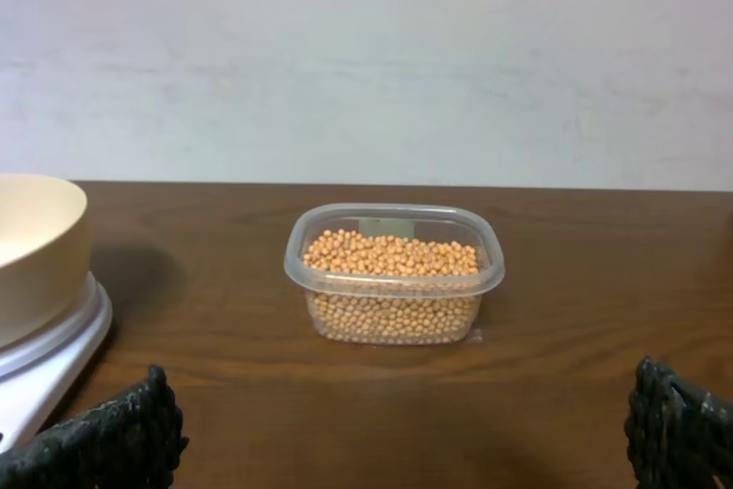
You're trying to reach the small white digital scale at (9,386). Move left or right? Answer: left
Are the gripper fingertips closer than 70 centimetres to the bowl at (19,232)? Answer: yes
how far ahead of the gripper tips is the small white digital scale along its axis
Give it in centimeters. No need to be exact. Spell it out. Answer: fourteen centimetres
